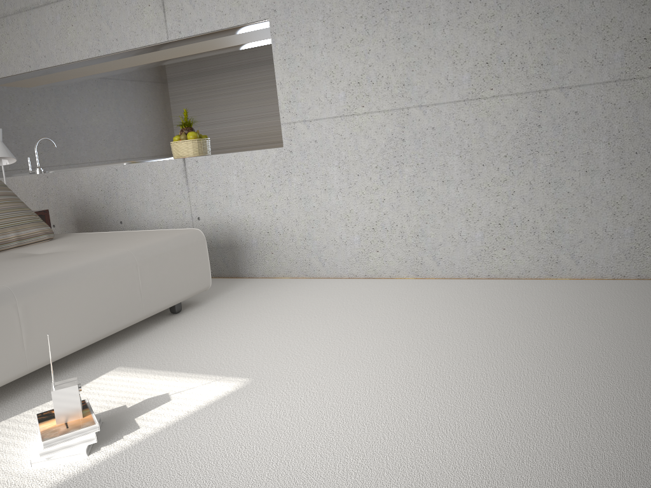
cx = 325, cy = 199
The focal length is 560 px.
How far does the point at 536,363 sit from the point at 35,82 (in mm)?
5581

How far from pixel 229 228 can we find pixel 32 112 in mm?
4238

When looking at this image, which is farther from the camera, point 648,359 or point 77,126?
point 77,126

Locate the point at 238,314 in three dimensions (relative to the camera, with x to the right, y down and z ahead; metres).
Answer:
(-0.55, 0.73, 3.55)

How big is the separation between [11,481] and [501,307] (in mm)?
2399

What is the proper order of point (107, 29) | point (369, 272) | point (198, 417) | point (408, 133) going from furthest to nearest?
point (107, 29), point (369, 272), point (408, 133), point (198, 417)

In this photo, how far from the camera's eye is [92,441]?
2.02 m

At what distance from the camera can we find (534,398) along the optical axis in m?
2.06

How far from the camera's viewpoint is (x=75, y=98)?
7.86 meters

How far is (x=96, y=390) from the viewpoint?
8.47 feet

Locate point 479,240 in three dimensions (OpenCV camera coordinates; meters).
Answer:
(1.02, 0.28, 3.74)

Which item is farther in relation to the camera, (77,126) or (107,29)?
(77,126)

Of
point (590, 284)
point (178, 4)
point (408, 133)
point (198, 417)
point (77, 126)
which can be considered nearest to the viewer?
point (198, 417)

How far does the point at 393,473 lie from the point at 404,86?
8.71ft

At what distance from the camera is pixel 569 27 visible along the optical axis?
11.0 ft

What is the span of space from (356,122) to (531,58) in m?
1.22

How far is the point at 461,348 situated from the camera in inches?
103

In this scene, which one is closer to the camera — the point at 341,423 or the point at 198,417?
the point at 341,423

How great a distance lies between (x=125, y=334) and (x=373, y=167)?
6.40 ft

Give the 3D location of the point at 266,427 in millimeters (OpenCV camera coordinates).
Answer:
(-216, 841, 2063)

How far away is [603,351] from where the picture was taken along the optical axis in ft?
7.91

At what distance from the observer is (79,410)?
2.08 meters

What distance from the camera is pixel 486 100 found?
360 centimetres
